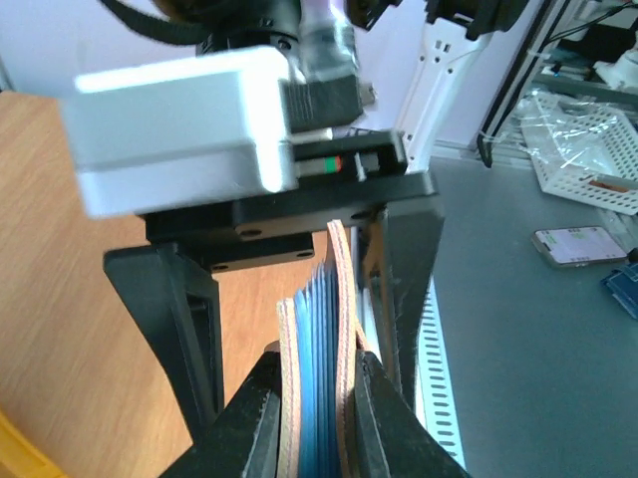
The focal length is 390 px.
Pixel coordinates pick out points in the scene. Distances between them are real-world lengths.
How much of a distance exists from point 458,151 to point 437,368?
50.8 centimetres

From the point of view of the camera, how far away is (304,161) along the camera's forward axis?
0.440 feet

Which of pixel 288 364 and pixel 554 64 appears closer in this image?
pixel 288 364

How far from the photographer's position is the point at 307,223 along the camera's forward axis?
0.140 meters

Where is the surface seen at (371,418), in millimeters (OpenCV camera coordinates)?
(9, 30, 64)

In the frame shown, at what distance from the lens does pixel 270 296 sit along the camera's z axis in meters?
0.547

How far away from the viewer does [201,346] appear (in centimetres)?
16.2

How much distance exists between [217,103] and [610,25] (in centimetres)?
84.0

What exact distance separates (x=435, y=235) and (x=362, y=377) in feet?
0.231

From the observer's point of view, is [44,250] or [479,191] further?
[479,191]

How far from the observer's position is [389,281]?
13.1 cm

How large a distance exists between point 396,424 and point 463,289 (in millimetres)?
580

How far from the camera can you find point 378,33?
0.693 metres

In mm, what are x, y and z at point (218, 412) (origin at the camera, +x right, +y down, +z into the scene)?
(-37, 68, 150)

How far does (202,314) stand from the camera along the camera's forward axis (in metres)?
0.171

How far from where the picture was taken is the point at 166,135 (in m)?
0.083

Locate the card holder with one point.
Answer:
(315, 349)

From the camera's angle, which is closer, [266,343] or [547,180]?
[266,343]
